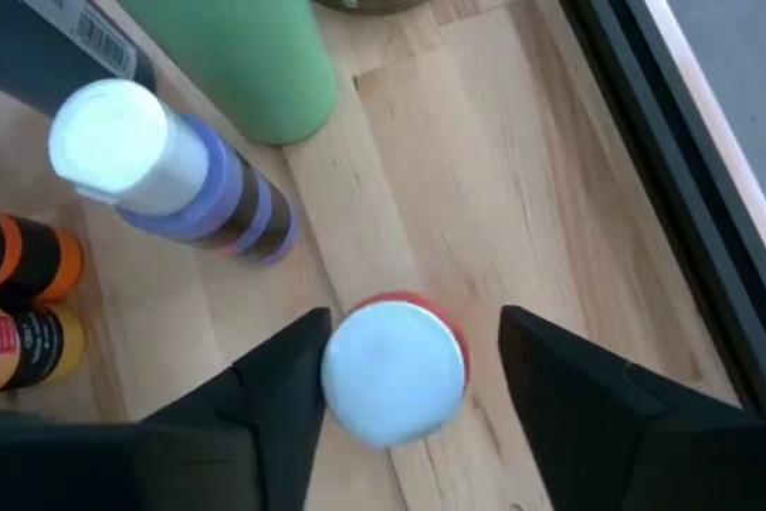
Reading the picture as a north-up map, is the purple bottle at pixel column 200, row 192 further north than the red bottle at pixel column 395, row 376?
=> Yes
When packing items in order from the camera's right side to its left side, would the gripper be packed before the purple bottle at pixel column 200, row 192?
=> Yes
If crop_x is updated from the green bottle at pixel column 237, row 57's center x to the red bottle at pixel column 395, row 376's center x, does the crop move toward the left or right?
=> Right
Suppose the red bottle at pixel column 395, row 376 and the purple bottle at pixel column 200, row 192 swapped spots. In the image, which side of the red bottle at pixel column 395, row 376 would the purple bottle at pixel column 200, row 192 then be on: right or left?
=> Right
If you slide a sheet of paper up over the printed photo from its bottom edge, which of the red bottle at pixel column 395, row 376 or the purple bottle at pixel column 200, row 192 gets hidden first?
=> The red bottle
